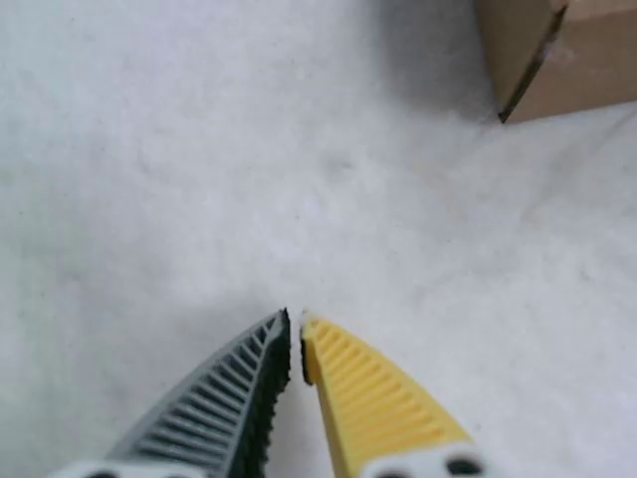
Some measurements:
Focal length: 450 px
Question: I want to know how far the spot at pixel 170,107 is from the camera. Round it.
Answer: It's 0.19 meters away.

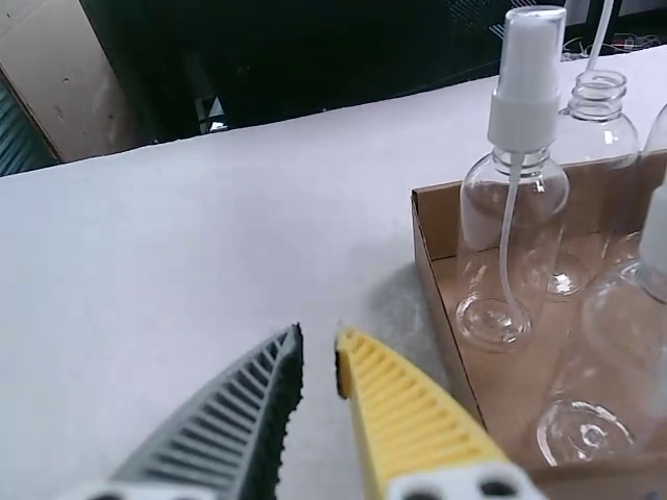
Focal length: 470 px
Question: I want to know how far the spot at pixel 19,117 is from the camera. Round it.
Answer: It's 1.59 meters away.

